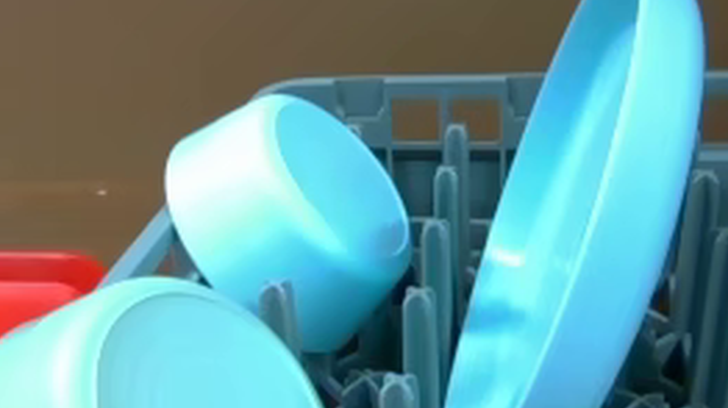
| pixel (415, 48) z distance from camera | 60.0 centimeters |
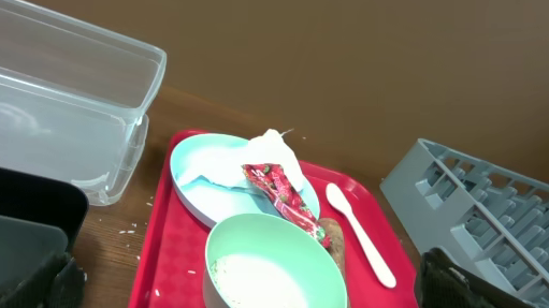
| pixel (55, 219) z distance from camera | 26.7 centimeters |
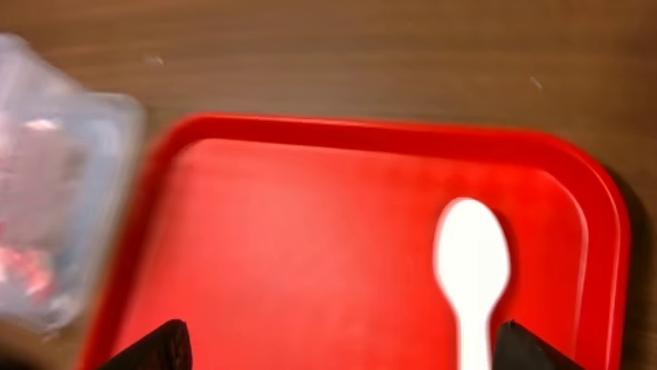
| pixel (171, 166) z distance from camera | 33.0 centimeters |
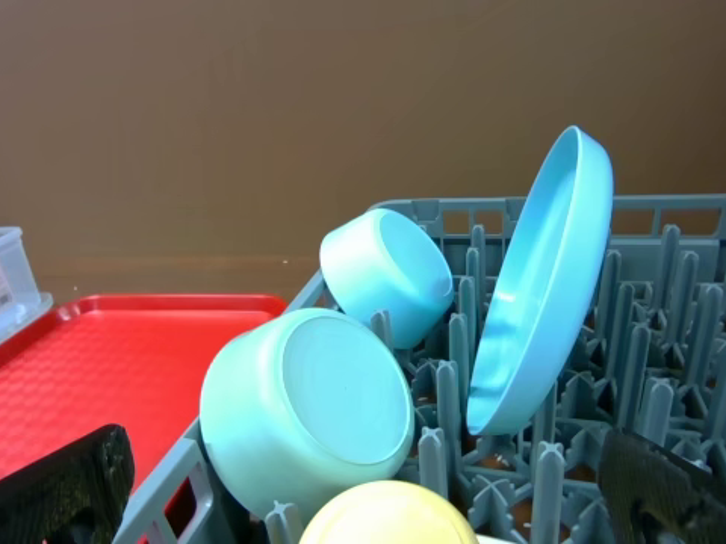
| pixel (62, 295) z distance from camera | 63.8 centimeters |
